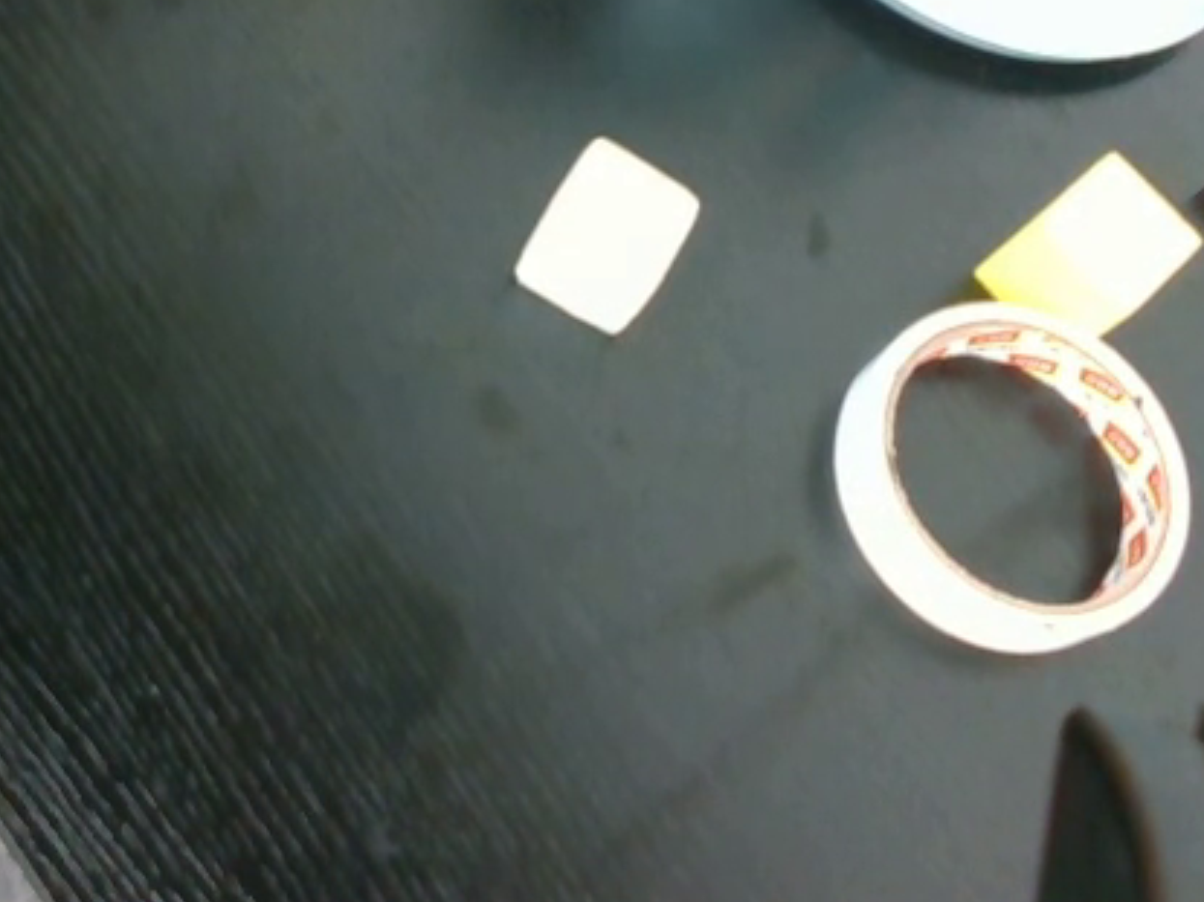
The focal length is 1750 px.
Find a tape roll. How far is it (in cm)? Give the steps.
Position in the image: (1011, 471)
Opposite edges: (884, 351), (1142, 610)
Apparent span = sqrt((1142 - 884)**2 + (610 - 351)**2) = 366 px
Actual span ~ 9.3 cm
Distance = focal length * actual span / apparent span = 1750 * 9.3 / 366 = 44.5 cm
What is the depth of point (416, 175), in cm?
47.7
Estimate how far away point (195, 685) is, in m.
0.408
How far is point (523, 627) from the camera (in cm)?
43.4
